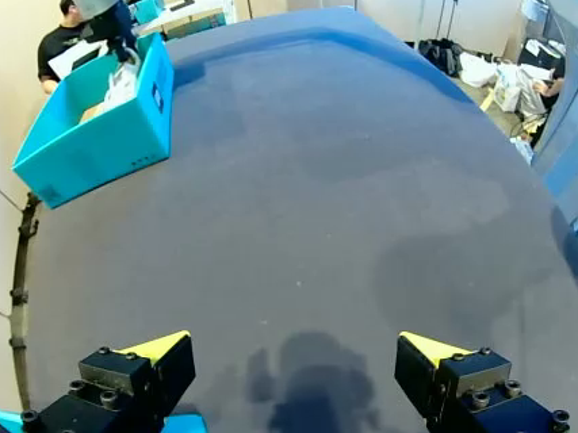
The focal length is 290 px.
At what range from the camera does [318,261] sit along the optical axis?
34.6cm

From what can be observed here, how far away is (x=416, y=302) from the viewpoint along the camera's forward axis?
0.305 meters

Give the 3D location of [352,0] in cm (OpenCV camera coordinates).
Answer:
(47.7, -168.9, 172.4)

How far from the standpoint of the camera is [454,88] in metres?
0.532

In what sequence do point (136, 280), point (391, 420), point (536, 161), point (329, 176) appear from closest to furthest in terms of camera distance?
point (391, 420) < point (136, 280) < point (329, 176) < point (536, 161)

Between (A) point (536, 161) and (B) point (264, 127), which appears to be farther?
(A) point (536, 161)

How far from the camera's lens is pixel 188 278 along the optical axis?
349 mm

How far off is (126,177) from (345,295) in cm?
42.6

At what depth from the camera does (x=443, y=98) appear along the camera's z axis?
1.678 ft

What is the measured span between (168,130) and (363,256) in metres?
0.422

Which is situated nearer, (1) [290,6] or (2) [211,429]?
(2) [211,429]

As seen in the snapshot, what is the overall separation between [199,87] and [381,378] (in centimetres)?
66.1

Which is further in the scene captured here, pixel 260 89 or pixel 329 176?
pixel 260 89

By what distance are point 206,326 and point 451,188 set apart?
15.53 inches

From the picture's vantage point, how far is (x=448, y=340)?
0.274 metres

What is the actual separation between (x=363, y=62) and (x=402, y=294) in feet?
1.789

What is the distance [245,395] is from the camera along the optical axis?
266 mm

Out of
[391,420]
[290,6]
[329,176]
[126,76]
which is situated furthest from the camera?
[290,6]

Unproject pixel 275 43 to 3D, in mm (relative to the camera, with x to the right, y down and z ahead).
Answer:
(-40, -482, 695)

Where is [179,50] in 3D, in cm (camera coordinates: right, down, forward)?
(-35.4, -53.6, 76.3)

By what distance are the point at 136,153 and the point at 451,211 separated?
513mm

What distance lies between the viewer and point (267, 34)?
2.441 ft

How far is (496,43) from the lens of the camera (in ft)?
6.157
